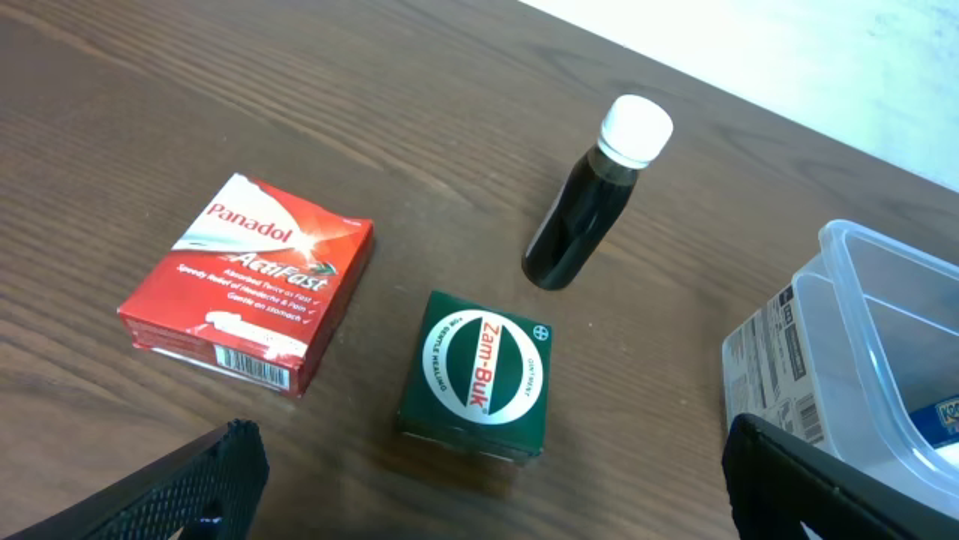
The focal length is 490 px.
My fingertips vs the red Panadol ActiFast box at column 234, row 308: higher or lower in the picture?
lower
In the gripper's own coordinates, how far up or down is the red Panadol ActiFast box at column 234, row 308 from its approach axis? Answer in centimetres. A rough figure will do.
3 centimetres down
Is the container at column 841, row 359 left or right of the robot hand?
right
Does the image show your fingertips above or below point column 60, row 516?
above
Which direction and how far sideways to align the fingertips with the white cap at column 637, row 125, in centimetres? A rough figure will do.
7 centimetres right
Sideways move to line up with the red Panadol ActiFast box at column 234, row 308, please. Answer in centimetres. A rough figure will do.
10 centimetres left
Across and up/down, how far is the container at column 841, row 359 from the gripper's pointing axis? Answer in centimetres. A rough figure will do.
16 centimetres right; 6 centimetres down
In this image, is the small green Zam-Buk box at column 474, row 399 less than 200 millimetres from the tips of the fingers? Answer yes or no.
yes
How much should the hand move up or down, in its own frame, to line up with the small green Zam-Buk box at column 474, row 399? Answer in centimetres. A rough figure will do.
7 centimetres down
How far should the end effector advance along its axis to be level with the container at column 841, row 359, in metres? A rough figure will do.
0.10 metres
